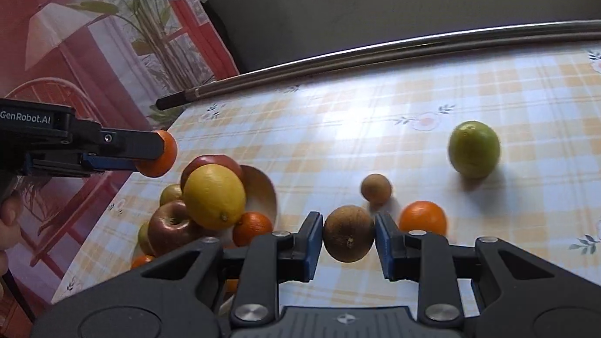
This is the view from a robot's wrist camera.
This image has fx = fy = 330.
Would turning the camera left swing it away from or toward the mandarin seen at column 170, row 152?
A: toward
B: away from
A
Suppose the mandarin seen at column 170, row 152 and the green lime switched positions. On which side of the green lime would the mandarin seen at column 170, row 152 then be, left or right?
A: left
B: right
B
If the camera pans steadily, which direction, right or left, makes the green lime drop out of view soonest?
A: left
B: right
A
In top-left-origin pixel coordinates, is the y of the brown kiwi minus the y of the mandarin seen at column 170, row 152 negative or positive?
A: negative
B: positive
B
